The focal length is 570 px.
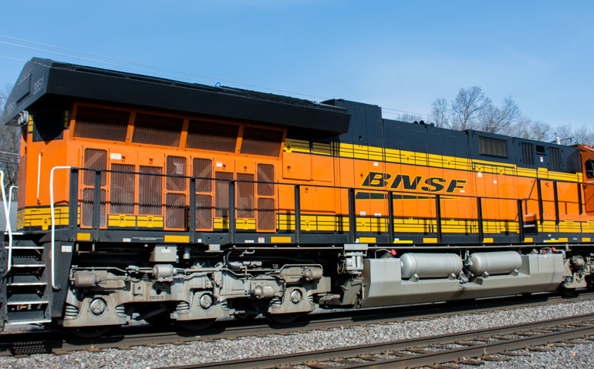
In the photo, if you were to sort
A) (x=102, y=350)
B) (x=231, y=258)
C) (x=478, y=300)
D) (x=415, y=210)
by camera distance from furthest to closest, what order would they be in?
1. (x=478, y=300)
2. (x=415, y=210)
3. (x=231, y=258)
4. (x=102, y=350)

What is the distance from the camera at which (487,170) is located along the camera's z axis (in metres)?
13.4

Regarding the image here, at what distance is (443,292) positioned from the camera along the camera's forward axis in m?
11.2

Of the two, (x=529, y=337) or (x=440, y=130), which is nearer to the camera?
(x=529, y=337)

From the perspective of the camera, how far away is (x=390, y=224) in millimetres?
10895

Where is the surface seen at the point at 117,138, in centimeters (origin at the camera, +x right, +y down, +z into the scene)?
(-274, -71, 861)

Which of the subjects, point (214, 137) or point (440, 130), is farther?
point (440, 130)

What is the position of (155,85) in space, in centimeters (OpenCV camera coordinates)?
(-212, -149, 845)

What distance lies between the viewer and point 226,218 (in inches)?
367

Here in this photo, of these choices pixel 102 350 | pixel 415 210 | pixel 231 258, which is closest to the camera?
pixel 102 350

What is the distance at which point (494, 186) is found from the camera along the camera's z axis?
1347cm

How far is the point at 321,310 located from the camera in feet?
43.7

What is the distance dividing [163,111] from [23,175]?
2.42m

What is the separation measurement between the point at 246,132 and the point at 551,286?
8282 millimetres

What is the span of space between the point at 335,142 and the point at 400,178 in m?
1.76

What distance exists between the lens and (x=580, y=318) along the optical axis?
10731 millimetres

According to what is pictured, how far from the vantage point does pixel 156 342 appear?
818cm

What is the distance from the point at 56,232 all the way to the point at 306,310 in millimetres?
4299

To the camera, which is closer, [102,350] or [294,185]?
[102,350]

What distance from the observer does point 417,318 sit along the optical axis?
35.5 ft

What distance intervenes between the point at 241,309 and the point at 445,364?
150 inches

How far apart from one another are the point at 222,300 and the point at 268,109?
3.25 m

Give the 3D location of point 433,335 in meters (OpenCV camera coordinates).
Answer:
(2.21, 2.44, 9.22)
